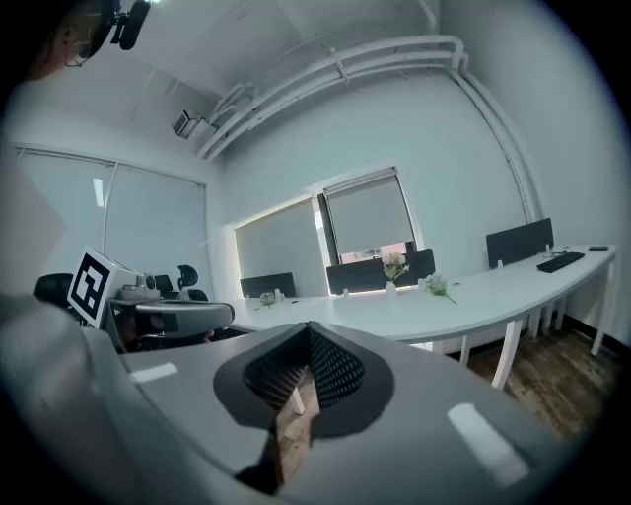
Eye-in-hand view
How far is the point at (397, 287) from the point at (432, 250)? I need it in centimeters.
Best guess: 38.1 cm.

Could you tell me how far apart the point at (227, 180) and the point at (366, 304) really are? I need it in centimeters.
~227.0 cm

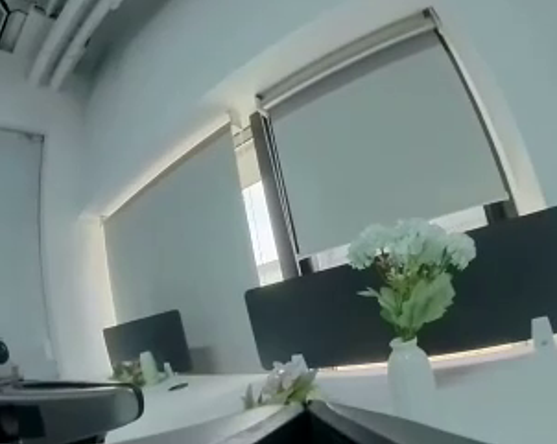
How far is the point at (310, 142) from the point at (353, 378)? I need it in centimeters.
Best guess: 77.7 cm.

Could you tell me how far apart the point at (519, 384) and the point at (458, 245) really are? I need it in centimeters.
~25.8 cm

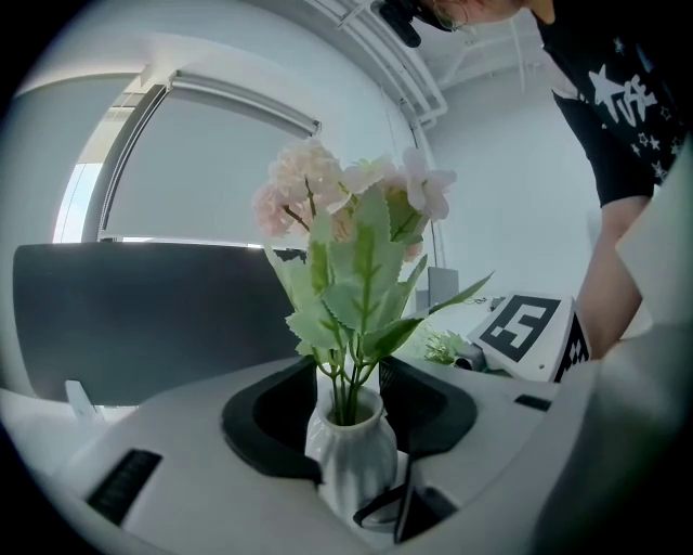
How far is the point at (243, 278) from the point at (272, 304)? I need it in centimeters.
Best guess: 6.4 cm.

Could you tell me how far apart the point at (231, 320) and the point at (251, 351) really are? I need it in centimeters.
~6.1 cm

